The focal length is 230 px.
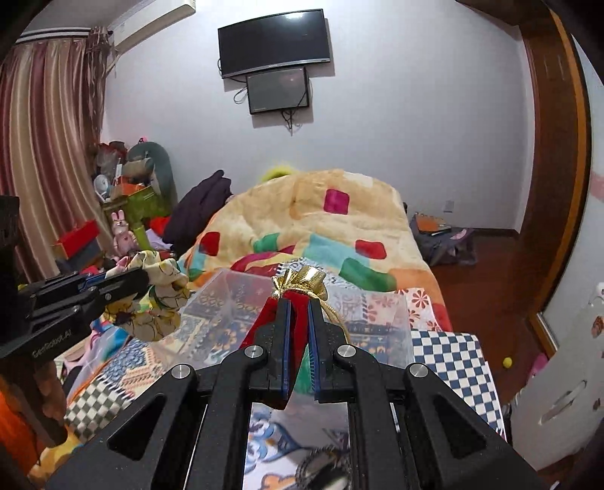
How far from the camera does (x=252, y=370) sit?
2.75 inches

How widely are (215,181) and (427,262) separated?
134.1 cm

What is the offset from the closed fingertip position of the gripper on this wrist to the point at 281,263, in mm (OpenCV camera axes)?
(-29, -10, 335)

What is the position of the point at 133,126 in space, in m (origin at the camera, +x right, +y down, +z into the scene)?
(-1.431, -1.100, 1.480)

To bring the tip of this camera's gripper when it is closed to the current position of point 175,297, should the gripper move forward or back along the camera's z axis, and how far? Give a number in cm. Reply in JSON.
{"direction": "forward", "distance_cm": 5.3}

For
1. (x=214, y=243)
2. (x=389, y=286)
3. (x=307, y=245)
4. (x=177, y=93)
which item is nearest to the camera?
(x=389, y=286)

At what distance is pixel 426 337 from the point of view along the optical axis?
0.281 m

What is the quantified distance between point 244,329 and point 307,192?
583mm

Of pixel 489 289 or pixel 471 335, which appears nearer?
pixel 471 335

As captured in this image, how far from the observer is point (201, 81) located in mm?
1278

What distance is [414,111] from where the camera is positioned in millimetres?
1211

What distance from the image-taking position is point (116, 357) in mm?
247

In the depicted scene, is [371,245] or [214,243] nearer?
[371,245]

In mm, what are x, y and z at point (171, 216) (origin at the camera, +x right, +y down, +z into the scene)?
(-548, -153, 928)

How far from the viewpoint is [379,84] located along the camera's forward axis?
1.164 m

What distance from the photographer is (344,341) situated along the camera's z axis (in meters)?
0.086

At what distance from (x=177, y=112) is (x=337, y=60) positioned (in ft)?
4.052

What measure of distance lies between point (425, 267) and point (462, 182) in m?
1.413

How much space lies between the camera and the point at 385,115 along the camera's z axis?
1.271 meters

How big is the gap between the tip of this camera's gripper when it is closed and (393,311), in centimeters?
20.0

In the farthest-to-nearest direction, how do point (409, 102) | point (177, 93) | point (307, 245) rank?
point (177, 93), point (409, 102), point (307, 245)

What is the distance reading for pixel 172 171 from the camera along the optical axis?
167.7 centimetres

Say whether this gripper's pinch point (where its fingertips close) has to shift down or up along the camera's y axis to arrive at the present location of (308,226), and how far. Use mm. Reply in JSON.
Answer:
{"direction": "up", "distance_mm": 108}

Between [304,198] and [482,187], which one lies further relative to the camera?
[482,187]

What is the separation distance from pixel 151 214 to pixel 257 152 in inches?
36.55

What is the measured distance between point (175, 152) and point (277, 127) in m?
0.864

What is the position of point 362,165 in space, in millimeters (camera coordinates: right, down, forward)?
(459, -582, 1485)
